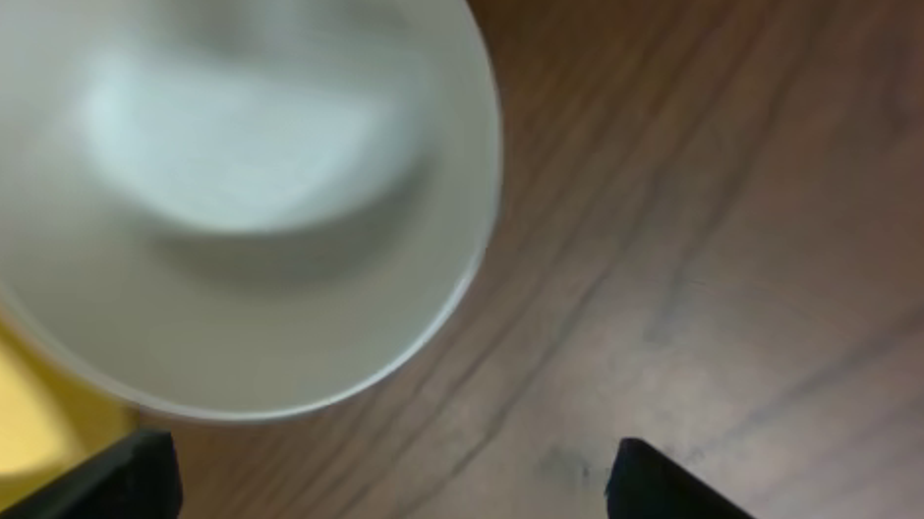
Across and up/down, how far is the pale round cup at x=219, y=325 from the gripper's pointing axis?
4.6 centimetres to the left, then 2.0 centimetres down.
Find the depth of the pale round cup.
17.6 centimetres.
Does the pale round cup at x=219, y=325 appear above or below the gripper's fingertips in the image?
Above.
